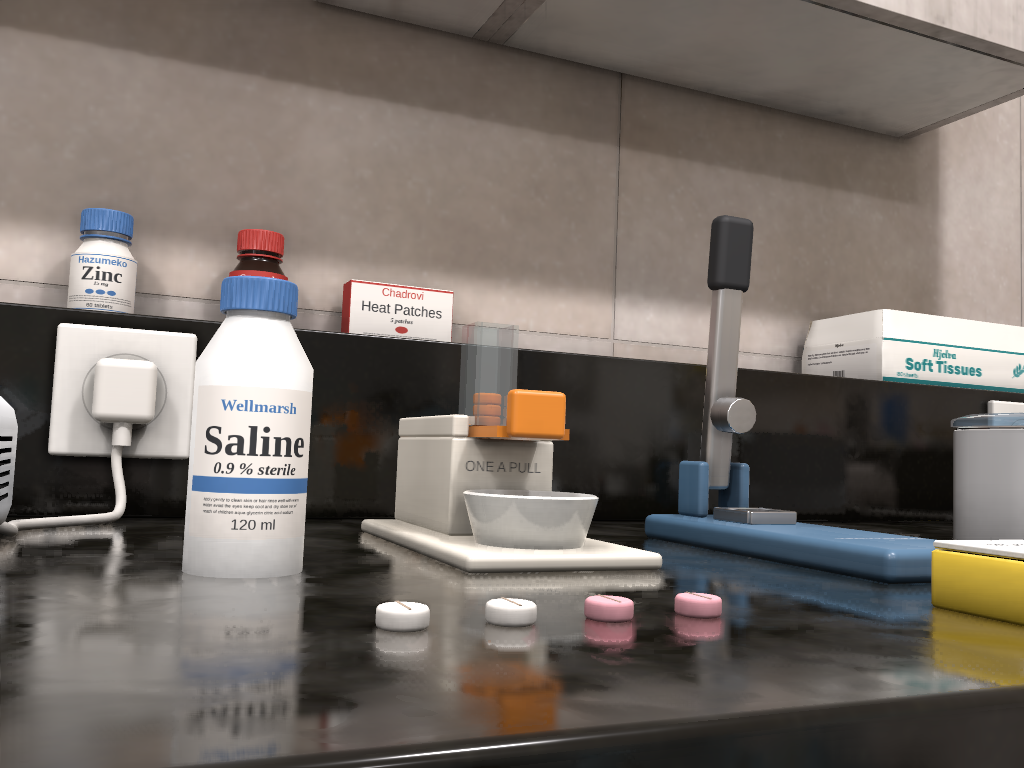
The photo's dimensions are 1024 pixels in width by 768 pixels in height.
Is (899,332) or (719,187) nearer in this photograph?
(899,332)

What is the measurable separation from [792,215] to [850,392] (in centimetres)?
26.6

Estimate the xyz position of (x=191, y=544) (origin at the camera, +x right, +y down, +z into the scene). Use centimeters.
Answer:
(-12.7, 6.4, 35.6)

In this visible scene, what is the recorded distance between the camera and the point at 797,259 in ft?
3.317

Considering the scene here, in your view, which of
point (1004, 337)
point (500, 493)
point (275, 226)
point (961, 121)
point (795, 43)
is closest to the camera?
point (500, 493)

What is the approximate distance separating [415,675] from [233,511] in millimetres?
166

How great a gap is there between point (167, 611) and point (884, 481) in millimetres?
731

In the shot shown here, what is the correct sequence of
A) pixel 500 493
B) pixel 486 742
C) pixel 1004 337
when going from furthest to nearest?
pixel 1004 337, pixel 500 493, pixel 486 742

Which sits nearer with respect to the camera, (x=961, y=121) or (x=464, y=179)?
(x=464, y=179)

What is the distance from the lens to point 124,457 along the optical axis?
579 millimetres

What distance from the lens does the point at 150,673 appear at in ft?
0.665

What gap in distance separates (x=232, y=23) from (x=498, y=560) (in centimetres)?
59.6

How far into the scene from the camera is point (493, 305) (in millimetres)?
859

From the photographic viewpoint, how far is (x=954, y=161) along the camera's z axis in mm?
1120

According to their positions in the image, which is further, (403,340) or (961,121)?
(961,121)

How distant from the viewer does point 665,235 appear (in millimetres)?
942

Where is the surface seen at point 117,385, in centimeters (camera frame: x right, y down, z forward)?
(-24.5, 0.1, 55.5)

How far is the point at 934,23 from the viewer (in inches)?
31.76

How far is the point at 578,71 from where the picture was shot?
0.911 meters

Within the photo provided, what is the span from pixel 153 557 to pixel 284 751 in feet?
0.900

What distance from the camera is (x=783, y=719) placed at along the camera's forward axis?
19.1 cm

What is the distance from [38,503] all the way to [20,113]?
0.334 m

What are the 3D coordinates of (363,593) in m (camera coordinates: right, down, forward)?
(-0.054, 0.076, 0.325)
